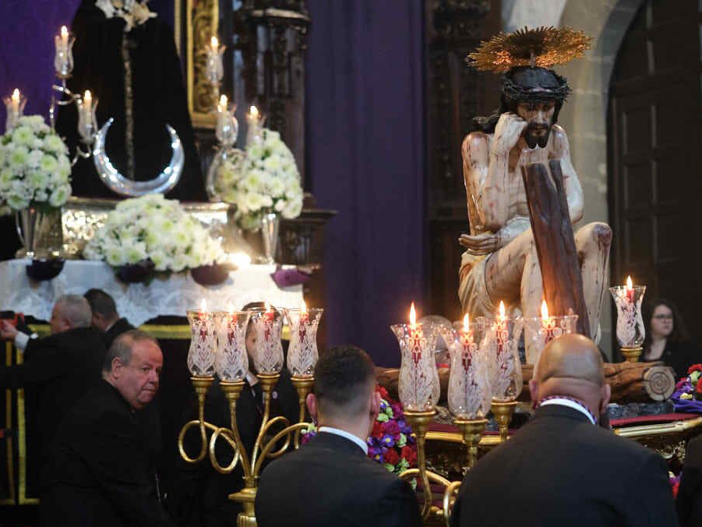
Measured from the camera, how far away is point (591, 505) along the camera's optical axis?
2.91m

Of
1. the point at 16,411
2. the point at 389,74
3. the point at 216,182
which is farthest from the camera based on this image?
the point at 389,74

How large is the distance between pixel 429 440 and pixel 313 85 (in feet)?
19.7

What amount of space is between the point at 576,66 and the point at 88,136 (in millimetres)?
4049

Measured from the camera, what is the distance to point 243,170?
8456 mm

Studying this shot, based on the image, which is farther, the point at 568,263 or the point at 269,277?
the point at 269,277

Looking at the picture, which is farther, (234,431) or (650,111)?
(650,111)

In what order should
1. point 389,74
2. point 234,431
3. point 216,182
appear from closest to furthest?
point 234,431 < point 216,182 < point 389,74

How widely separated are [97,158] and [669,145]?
4.07 m

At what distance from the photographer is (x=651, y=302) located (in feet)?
26.6

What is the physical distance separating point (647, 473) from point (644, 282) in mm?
7467

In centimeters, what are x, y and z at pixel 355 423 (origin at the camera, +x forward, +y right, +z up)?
(344, 1, -38)

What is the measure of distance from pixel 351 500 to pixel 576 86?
773 centimetres

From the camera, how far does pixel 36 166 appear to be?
7.48 metres

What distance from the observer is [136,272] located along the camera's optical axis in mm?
7505

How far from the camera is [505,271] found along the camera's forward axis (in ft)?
18.6

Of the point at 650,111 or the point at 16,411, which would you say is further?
the point at 650,111

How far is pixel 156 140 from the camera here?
8.45m

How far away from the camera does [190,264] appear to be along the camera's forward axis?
7.57 m

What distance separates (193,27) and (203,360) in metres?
6.27

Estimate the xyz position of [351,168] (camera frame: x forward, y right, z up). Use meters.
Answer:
(10.47, 0.01, 0.69)

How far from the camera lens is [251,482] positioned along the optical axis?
454 cm

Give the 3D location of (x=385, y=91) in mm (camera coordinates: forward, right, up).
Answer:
(10681, 256, 1281)
